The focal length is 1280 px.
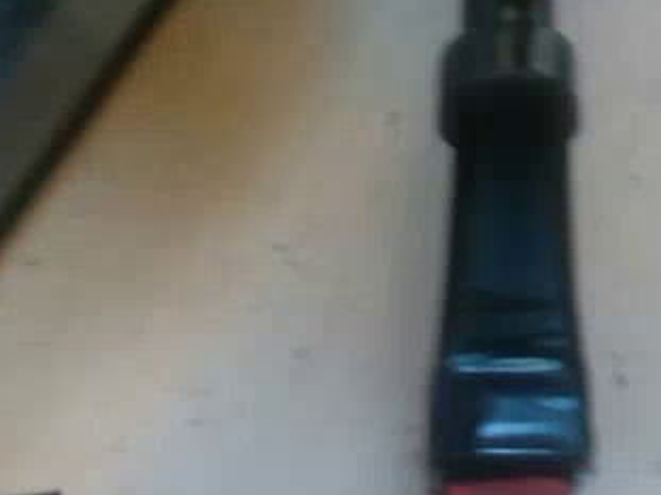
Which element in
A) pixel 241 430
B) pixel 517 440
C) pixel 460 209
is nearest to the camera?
pixel 517 440

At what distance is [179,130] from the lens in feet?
1.257

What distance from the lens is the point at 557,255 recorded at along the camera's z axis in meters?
0.199

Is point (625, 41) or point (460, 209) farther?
point (625, 41)

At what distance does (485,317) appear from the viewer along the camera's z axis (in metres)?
0.192

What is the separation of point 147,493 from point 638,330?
135mm

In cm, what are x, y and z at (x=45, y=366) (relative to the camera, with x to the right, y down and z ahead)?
(-7.6, 3.2, 35.3)

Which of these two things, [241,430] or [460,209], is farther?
[241,430]

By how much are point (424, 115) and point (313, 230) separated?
0.048 metres

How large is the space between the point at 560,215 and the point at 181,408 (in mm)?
165

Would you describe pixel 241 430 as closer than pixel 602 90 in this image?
Yes

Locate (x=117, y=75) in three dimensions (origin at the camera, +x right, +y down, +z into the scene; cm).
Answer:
(-6.3, -5.1, 39.5)

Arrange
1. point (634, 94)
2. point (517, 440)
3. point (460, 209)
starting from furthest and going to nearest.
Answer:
point (634, 94) > point (460, 209) > point (517, 440)

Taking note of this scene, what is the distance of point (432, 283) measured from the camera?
0.351 meters

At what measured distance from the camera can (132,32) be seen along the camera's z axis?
1.283 ft

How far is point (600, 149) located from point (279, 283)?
0.099m

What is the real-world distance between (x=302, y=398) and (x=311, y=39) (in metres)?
0.116

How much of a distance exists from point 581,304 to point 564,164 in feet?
0.448

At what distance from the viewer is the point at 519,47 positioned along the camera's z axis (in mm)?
216

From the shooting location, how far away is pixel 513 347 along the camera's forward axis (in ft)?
0.621

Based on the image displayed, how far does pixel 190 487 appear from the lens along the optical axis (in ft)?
1.090

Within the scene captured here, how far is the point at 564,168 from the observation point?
0.694 feet

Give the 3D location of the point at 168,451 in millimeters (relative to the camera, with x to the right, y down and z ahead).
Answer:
(-42, 53, 338)
